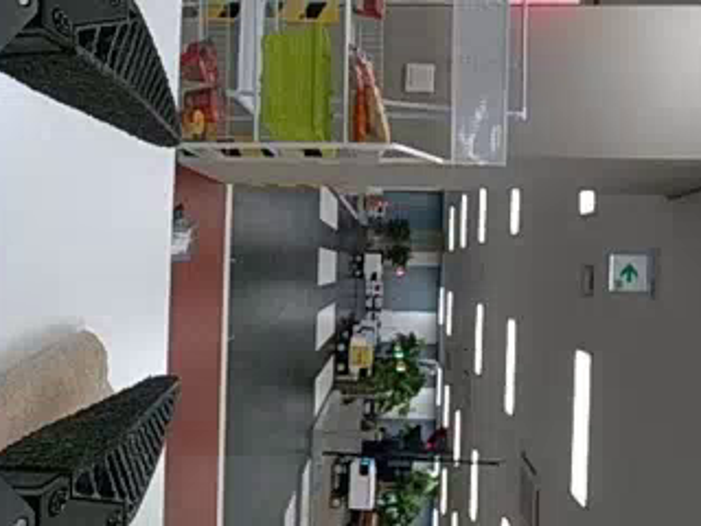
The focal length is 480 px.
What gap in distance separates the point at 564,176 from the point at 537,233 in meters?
3.206

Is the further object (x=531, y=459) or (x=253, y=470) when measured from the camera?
(x=531, y=459)

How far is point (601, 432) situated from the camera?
3.562 m

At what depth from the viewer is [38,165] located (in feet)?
1.239

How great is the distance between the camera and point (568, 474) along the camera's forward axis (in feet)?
13.641

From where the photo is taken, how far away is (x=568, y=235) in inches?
173.26

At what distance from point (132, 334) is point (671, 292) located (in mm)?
3036

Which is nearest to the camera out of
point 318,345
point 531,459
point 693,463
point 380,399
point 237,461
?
point 693,463

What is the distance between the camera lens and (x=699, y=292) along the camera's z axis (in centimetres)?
243.8

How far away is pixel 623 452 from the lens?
3.198 meters

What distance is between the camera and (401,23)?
6.919 ft

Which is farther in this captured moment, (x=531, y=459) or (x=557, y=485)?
(x=531, y=459)

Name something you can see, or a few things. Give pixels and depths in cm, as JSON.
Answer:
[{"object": "green arrow sign", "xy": [629, 272], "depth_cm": 287.0}]

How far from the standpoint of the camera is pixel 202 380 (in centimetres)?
280.8

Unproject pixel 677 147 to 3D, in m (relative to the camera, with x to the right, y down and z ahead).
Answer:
(1.401, -0.492, 1.964)

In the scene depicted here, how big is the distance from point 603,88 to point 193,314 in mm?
2321

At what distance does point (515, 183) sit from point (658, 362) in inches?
56.85

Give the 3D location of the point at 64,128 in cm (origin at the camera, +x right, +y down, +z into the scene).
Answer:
(-24.1, -11.4, 40.4)
